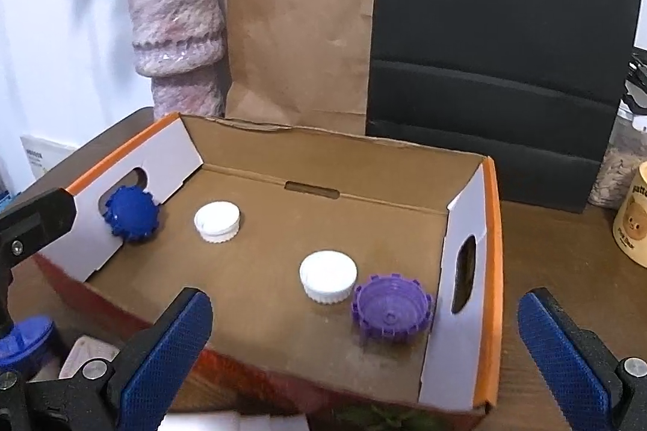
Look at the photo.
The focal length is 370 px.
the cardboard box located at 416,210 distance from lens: 35 cm
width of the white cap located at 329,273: 4 cm
